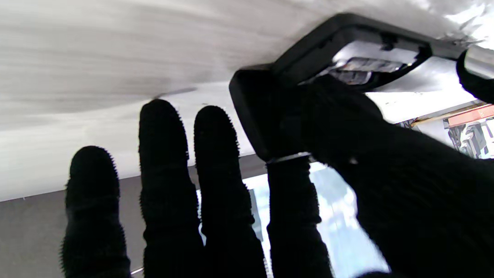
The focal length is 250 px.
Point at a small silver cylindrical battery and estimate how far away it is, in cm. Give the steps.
Position in the image: (481, 61)
Endpoints: (481, 77), (488, 48)
Size in the image = sqrt((488 - 481)**2 + (77 - 48)**2) = 30 px
True size ~ 1.2 cm
Depth = focal length * true size / size in the image = 250 * 1.2 / 30 = 10.0 cm
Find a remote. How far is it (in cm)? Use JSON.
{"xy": [338, 48], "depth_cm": 7.5}
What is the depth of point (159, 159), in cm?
8.8
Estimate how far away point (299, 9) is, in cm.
6.5
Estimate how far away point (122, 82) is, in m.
0.08
